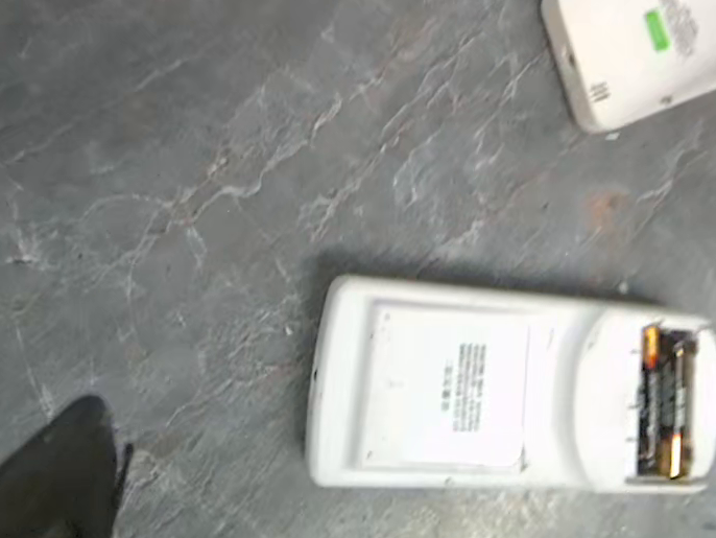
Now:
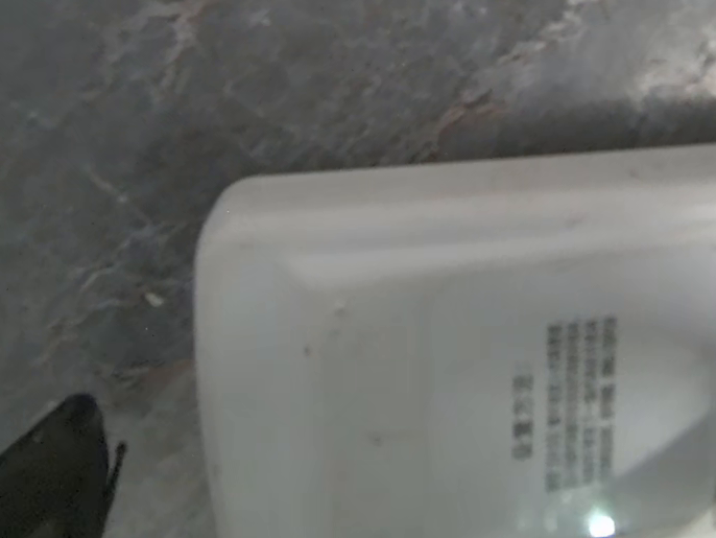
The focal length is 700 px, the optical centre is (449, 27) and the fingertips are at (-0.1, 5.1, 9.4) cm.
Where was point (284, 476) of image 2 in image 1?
[349, 400]
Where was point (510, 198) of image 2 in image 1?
[450, 288]
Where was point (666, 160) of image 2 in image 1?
[506, 290]
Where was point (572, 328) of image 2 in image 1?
[469, 347]
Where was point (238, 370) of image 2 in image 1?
[339, 344]
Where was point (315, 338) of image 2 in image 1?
[375, 330]
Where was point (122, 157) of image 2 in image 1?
[293, 260]
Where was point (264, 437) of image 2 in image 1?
[344, 378]
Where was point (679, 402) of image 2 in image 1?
[508, 396]
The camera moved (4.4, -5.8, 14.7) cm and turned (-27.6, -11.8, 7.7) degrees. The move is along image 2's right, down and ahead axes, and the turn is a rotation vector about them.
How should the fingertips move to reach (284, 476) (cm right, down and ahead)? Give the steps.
Same point in image 1: (349, 400)
Lens distortion: small
Without the rotation = (349, 400) rotated by (27.6, 11.8, -7.7) degrees = (523, 31)
Shift in y = 31 − 476 = -445 px
Pixels from centre = 31 − 27 = 4 px
Depth = (focal length × move down − pixels from centre × move ahead) / shift = (700 × (-5.8) − 4 × 14.7) / (-445) = (-4060 − 58.8) / (-445) = -4118.8 / (-445) = 9.3 cm
Right of the camera ≈ -2.2 cm
Down from the camera ≈ 5.5 cm
Offset = (right, down, depth) − fingertips = (-2.2, 5.5, 9.3) − (-0.1, 5.1, 9.4) = (-2.1, 0.4, -0.1) cm
Between the fingers? maybe
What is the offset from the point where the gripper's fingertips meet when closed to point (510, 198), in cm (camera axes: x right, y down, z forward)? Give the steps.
Same point in image 1: (450, 288)
Lens distortion: small, but non-square pixels can throw off triangulation
Depth ≈ 8.5 cm
Right of the camera ≈ 0.7 cm
Down from the camera ≈ 1.9 cm
Offset = (right, down, depth) − fingertips = (0.7, 1.9, 8.5) − (-0.1, 5.1, 9.4) = (0.8, -3.2, -0.9) cm
Between the fingers? no
